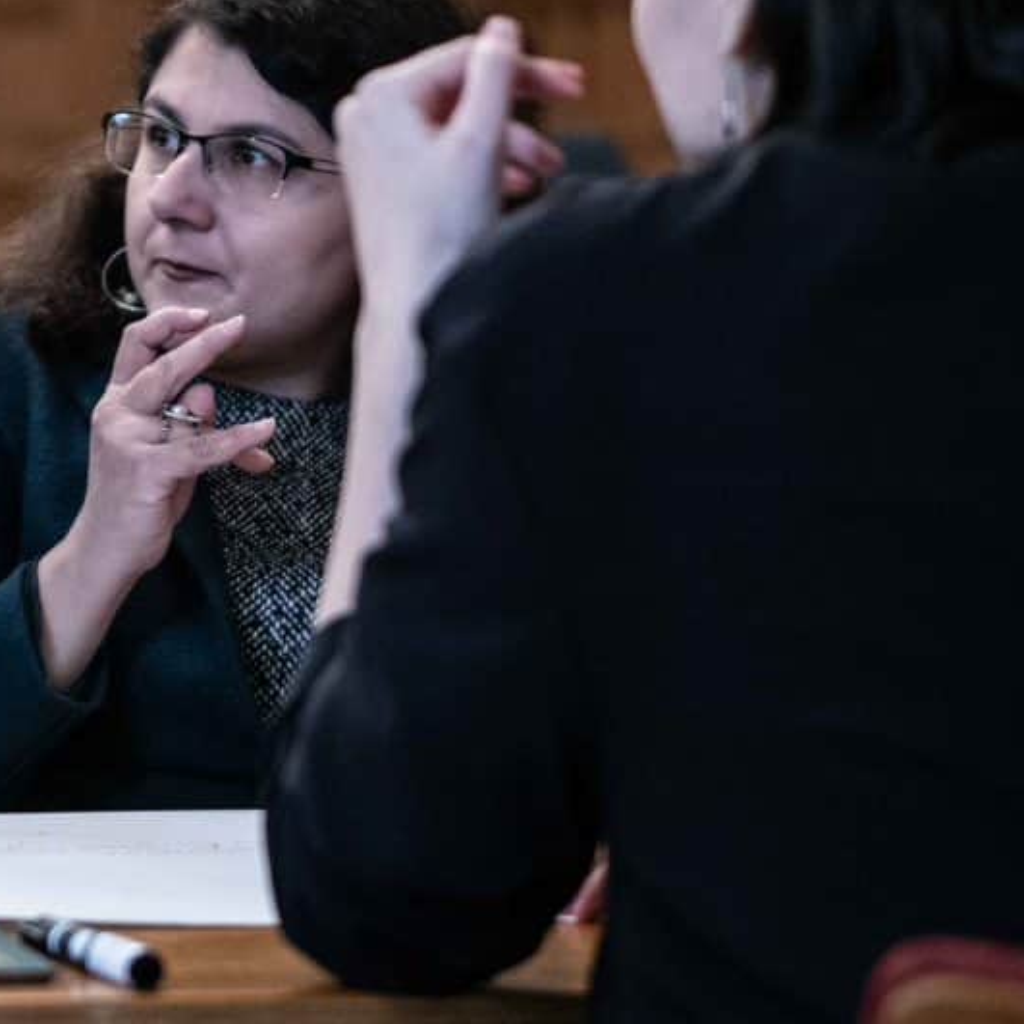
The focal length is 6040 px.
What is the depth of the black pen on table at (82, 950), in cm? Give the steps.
Opposite edges: (19, 932), (165, 974)
Actual size ≈ 5.6 cm
Size in the image = √((165 − 19)² + (974 − 932)²) = 152 px
Depth = focal length × actual size / size in the image = 6040 × 5.6 / 152 = 222.5 cm
